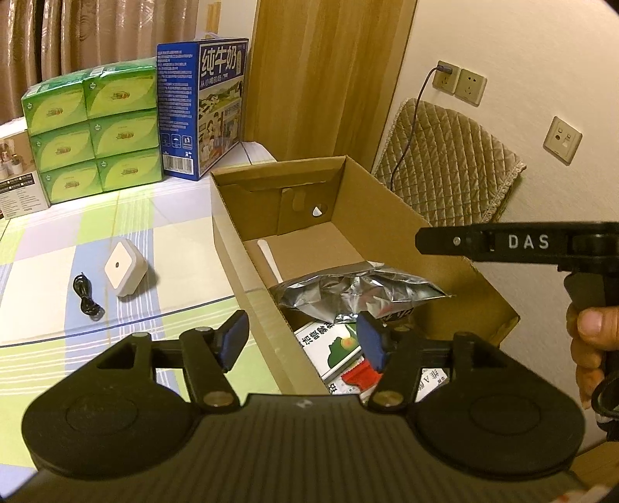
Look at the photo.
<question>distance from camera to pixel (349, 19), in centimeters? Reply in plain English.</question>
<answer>I'd say 58.4 cm.</answer>
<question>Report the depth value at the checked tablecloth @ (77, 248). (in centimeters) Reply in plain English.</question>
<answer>That's 36.4 cm.</answer>
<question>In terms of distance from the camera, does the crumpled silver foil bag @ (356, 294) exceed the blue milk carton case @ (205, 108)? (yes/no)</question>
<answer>no</answer>
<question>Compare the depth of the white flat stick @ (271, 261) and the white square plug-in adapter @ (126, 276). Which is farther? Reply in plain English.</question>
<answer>The white flat stick is the farther one.</answer>
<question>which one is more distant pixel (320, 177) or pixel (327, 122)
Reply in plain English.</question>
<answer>Pixel (327, 122).</answer>
